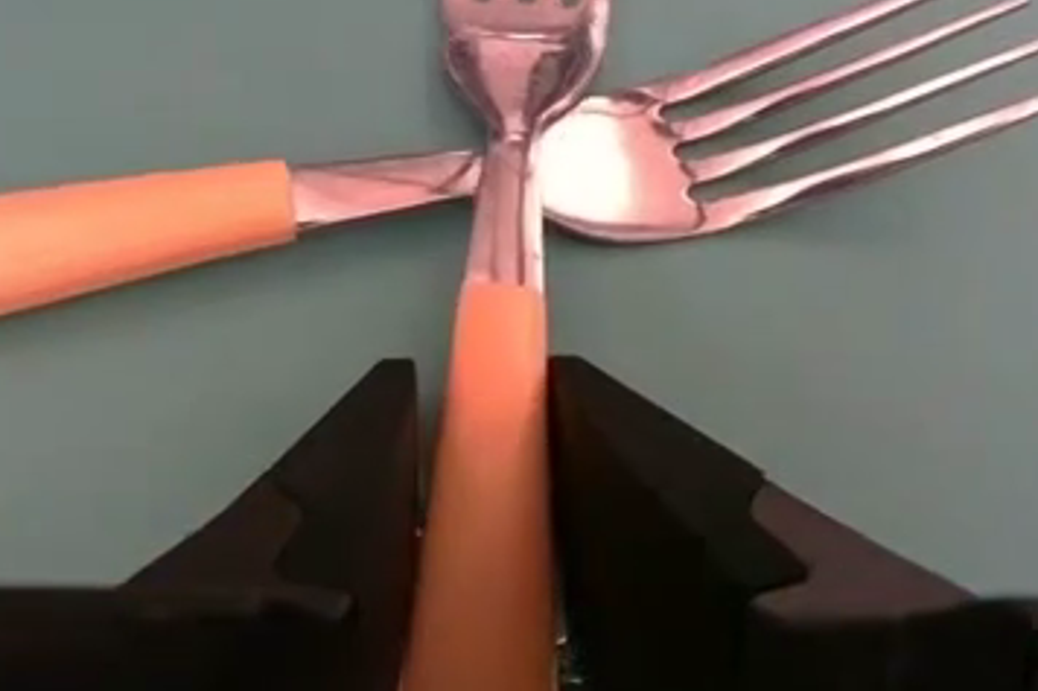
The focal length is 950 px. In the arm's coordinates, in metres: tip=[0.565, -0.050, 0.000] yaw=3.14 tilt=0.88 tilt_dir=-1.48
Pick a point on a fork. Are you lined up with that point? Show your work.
Fork: at (473, 424)
Where the gripper would land if lowered vertically: (474, 395)
Gap right in the picture ≈ 0.000 m
Gap up in the picture ≈ -0.007 m
Picture right, in the arm's axes = (cos(yaw), sin(yaw)) = (cos(3.14), sin(3.14)) = (-1.000, 0.002)
Picture up, in the arm's axes = (-sin(yaw), cos(yaw)) = (-0.002, -1.000)
Move = gap right * picture right + gap up * picture up = 0.000 * (-1.000, 0.002) + (-0.007) * (-0.002, -1.000) = (0.000, 0.007) m
New position = tip + move = (0.565, -0.050) + (0.000, 0.007) = (0.565, -0.043) m
Distance to move = sqrt(0.000^2 + 0.007^2) = 0.007 m
Lined up (within 0.02 m)? 0.007 < 0.02, so yes
